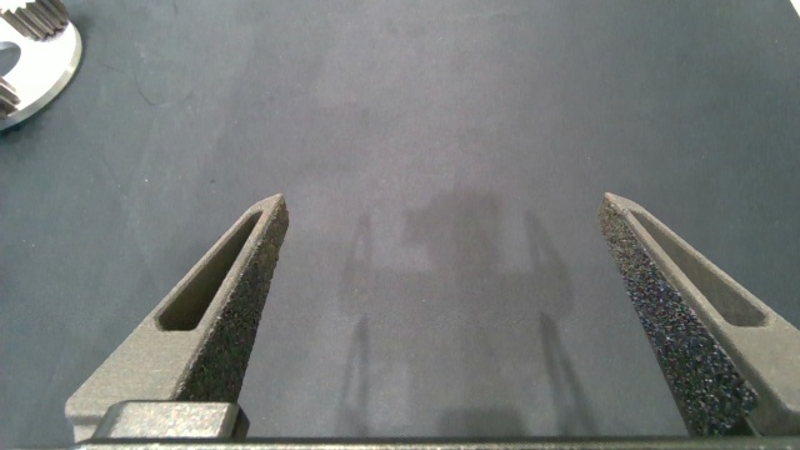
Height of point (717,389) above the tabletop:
143 millimetres.
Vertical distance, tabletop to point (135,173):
0 millimetres.
